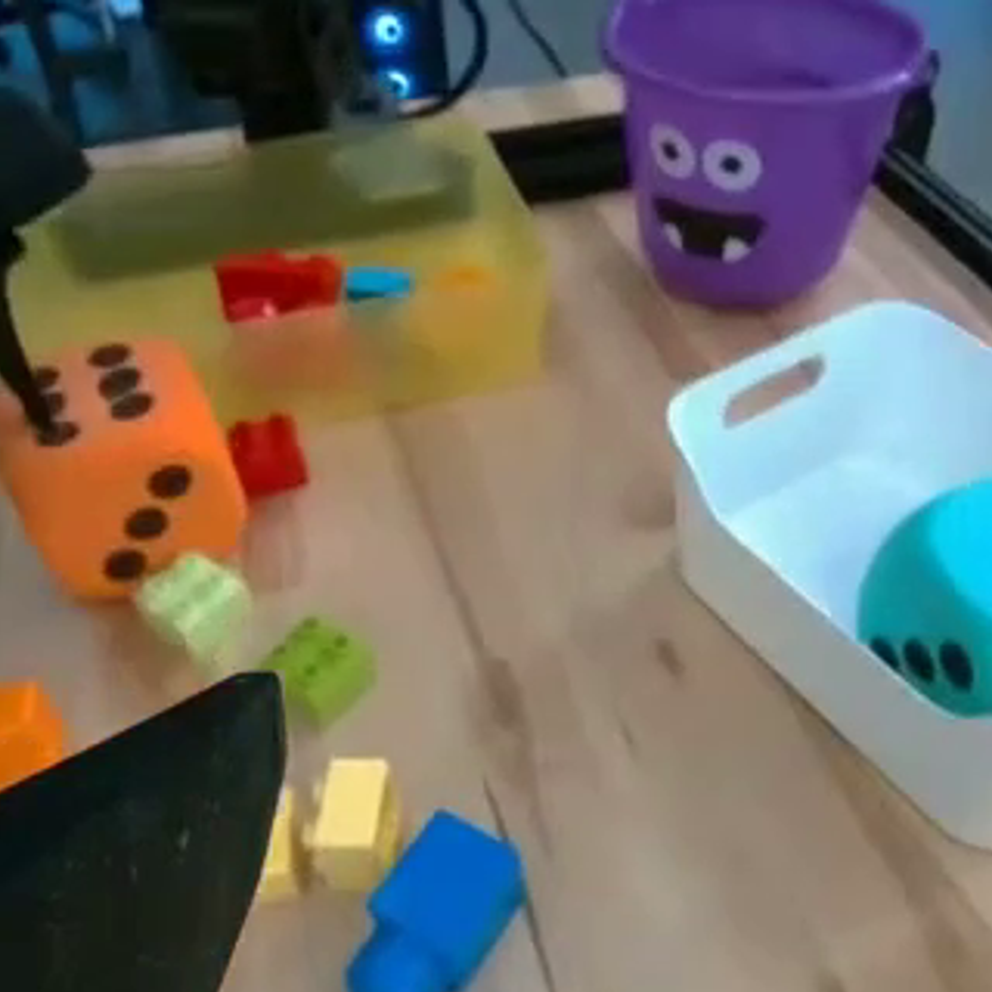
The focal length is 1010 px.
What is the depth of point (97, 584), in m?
0.41
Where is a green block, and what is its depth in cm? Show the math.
Location: (323, 661)
Edge pixels: (289, 633), (355, 699)
Span in the image = √((355 - 289)² + (699 - 633)²) = 93 px
True span ≈ 3.6 cm
Distance = focal length · true span / span in the image = 1010 · 3.6 / 93 = 39.1 cm
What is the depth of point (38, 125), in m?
0.32
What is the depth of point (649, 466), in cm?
48.1
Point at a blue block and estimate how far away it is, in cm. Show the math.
Location: (447, 897)
Edge pixels: (380, 889), (482, 960)
Span in the image = √((482 - 380)² + (960 - 889)²) = 124 px
True span ≈ 3.8 cm
Distance = focal length · true span / span in the image = 1010 · 3.8 / 124 = 31.0 cm
